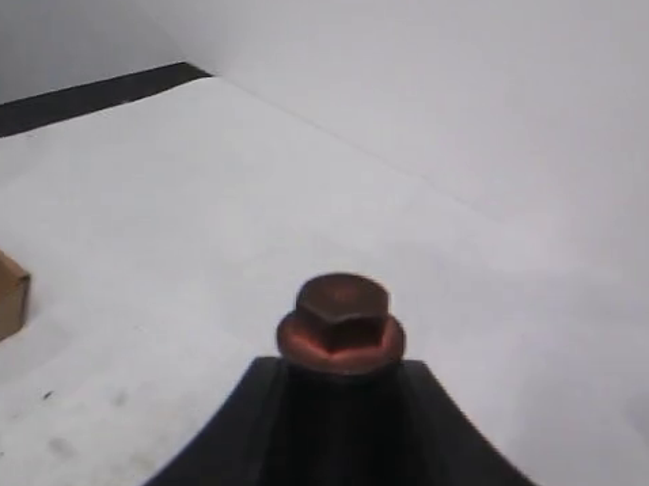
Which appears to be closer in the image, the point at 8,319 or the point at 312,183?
the point at 8,319

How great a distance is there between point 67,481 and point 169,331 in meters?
0.121

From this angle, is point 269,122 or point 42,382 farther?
point 269,122

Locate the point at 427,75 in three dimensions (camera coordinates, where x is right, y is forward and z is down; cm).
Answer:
(10.3, 67.2, -16.9)

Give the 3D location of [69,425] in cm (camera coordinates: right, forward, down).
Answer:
(-13.2, 35.3, 9.5)

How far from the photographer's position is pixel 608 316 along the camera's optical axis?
618mm

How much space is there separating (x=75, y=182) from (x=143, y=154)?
8.7 cm

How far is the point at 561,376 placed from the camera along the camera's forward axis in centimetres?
52.0

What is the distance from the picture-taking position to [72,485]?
1.072 feet

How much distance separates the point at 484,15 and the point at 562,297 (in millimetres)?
272

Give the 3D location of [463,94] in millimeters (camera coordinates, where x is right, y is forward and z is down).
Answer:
(138, 660, -147)

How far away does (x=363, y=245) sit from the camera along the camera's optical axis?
596mm

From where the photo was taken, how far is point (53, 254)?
462 mm

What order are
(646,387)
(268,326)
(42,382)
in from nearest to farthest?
(42,382), (268,326), (646,387)

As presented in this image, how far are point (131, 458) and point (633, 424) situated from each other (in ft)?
1.174

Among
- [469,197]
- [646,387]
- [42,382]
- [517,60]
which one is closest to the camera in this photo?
[42,382]

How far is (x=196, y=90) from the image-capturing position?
2.541 ft

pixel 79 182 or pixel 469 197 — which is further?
pixel 469 197

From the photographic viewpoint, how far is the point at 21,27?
0.930 metres

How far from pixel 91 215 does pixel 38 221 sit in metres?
0.039

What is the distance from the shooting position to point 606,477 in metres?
0.441

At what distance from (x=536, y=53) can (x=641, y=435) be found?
33.6 cm

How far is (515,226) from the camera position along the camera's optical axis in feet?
2.268
